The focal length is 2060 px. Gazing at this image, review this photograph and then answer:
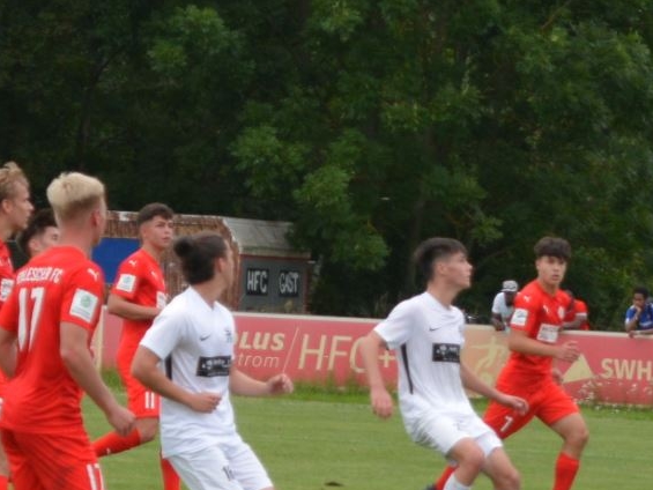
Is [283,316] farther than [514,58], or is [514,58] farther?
[514,58]

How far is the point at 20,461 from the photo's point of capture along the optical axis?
8.00 metres

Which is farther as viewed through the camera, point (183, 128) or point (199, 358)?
point (183, 128)

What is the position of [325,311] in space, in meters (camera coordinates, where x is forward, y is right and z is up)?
(40.05, -0.02, -1.29)

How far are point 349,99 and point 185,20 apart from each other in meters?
3.25

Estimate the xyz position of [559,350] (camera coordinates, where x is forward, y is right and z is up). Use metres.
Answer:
(12.58, 1.43, -0.65)

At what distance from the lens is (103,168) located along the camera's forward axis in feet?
145

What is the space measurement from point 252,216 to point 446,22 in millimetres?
7854

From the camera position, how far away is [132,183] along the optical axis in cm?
4374

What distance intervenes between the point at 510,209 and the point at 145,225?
2548 cm

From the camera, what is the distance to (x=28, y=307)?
794 centimetres

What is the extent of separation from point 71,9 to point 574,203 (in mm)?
10813

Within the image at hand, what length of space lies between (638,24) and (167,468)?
84.7 feet

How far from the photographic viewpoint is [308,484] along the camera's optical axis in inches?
637

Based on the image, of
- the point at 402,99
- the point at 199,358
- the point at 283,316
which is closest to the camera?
the point at 199,358

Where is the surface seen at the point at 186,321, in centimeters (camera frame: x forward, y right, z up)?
(897, -60, -33)

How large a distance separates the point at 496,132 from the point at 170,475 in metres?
25.9

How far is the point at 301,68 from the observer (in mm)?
39047

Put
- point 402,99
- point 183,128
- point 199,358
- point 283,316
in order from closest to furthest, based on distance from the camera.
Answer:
point 199,358
point 283,316
point 402,99
point 183,128

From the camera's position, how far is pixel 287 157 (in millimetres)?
36463

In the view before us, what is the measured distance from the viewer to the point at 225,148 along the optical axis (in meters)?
39.8

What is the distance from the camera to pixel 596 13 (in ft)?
122
